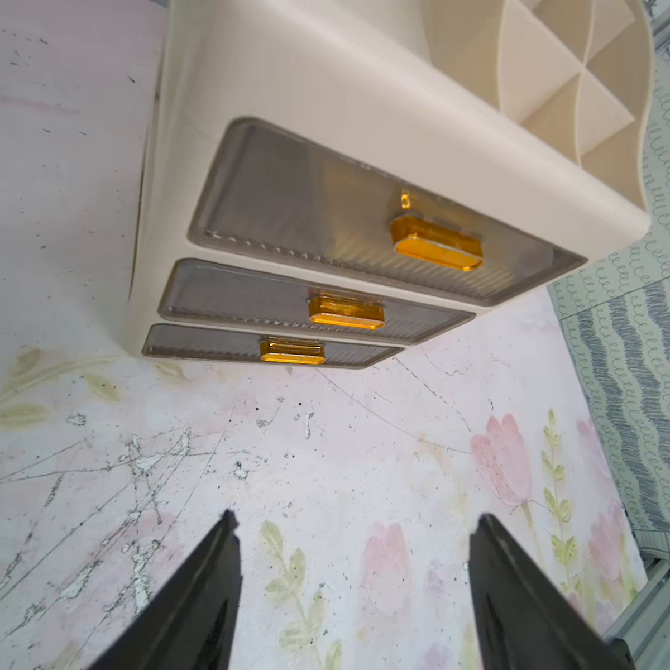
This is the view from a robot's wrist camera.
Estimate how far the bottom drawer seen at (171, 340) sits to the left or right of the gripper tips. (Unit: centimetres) left: 11.9 cm
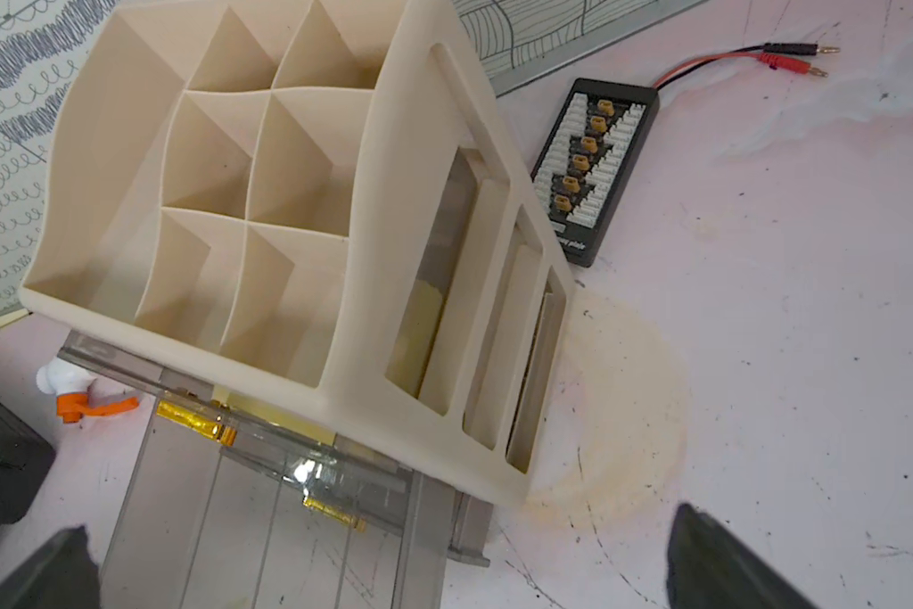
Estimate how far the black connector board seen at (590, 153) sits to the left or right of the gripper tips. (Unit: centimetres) right: 16.4 cm
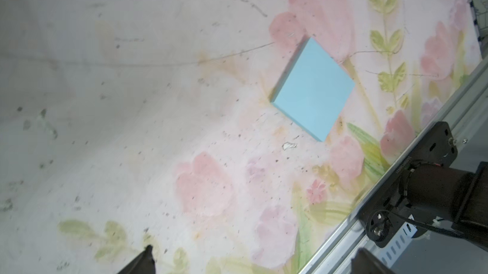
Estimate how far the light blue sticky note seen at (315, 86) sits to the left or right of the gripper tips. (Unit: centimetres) right: 6.7 cm
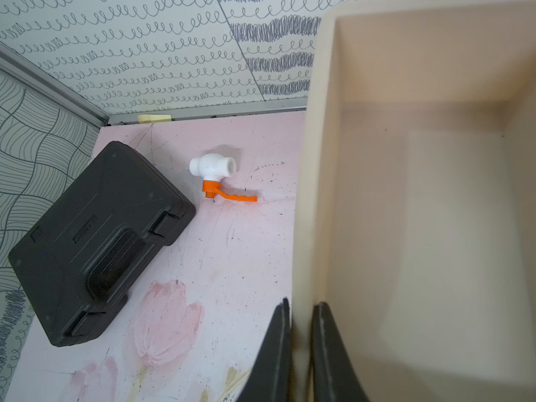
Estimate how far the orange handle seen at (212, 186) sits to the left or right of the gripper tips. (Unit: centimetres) left: 14.2 cm
